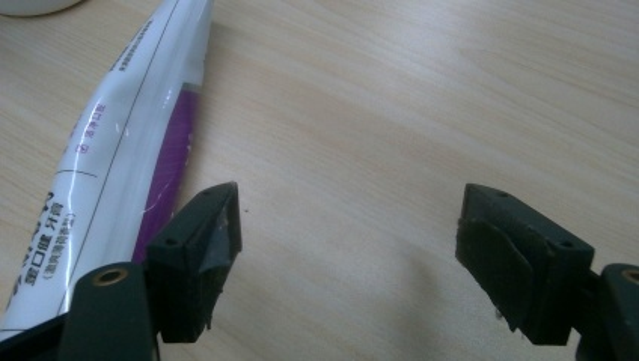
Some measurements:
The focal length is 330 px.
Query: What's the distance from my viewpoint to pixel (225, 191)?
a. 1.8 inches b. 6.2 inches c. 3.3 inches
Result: c
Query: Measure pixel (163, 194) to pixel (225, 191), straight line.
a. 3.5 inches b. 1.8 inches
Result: b
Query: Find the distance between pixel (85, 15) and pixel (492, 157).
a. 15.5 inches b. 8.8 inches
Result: b
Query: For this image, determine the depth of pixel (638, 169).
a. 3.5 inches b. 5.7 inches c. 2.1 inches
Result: b
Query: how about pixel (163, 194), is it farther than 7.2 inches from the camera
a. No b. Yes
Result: a
